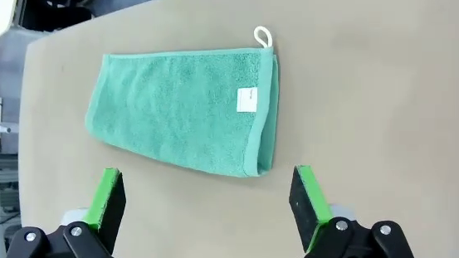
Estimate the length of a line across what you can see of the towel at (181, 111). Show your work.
Real size ≈ 17.3 cm
Endpoints: (178, 166), (185, 52)
Size in the image = √((185 − 178)² + (166 − 52)²) = 114 px
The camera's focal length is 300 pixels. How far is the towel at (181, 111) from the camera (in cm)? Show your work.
Depth = focal length × real size ÷ size in the image = 300 × 17.3 ÷ 114 = 45.5 cm
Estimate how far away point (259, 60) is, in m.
0.38
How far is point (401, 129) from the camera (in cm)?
28.1
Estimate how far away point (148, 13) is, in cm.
52.3
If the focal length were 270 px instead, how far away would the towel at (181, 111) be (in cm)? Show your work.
Depth = focal length × real size ÷ size in the image = 270 × 17.3 ÷ 114 = 41.0 cm
